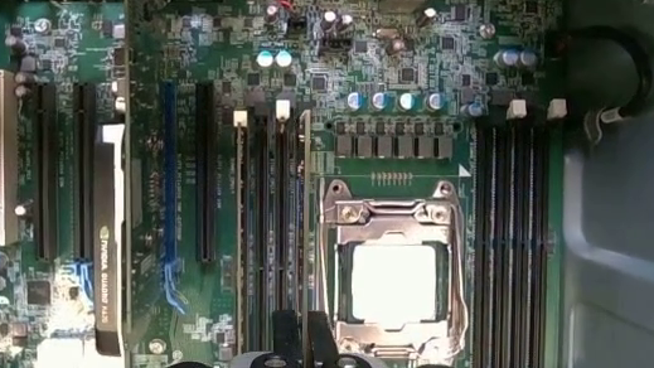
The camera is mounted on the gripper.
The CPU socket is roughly 7.4 centimetres across.
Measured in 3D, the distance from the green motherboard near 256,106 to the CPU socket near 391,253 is 10.1 centimetres.
